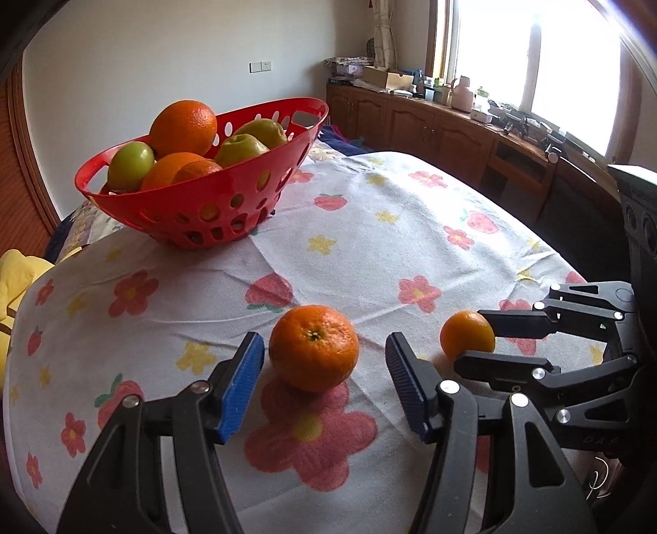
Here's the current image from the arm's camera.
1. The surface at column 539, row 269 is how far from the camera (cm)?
20.0 cm.
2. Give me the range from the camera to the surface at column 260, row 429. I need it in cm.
11.2 cm.
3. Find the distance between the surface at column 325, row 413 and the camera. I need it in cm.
12.0 cm.
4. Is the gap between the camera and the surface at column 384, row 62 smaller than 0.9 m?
No.
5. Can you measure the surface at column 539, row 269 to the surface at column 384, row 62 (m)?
2.030 m.
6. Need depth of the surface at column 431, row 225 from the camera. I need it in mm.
238 mm.
